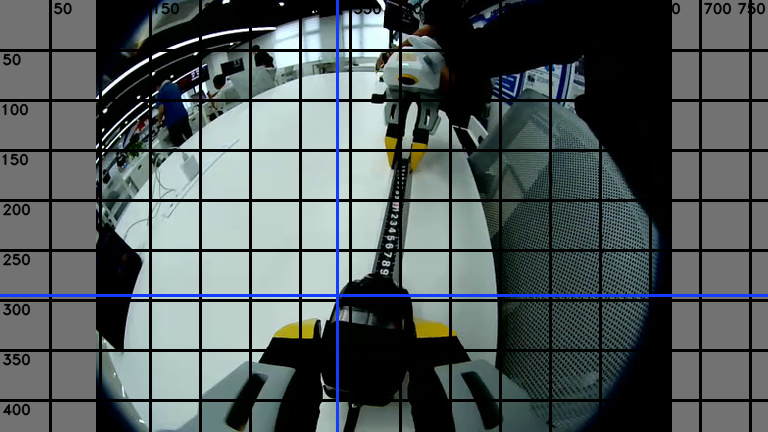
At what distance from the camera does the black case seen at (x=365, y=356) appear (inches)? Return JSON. {"estimate_in": 2.7}
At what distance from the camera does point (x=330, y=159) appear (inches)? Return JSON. {"estimate_in": 12.0}
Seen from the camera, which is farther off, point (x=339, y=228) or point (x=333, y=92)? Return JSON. {"estimate": "point (x=333, y=92)"}
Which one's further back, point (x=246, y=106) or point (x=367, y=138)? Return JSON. {"estimate": "point (x=246, y=106)"}
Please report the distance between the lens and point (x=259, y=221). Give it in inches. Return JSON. {"estimate_in": 8.7}
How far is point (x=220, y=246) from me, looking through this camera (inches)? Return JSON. {"estimate_in": 7.7}
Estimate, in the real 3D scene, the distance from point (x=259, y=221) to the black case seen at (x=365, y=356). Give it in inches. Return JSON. {"estimate_in": 8.7}
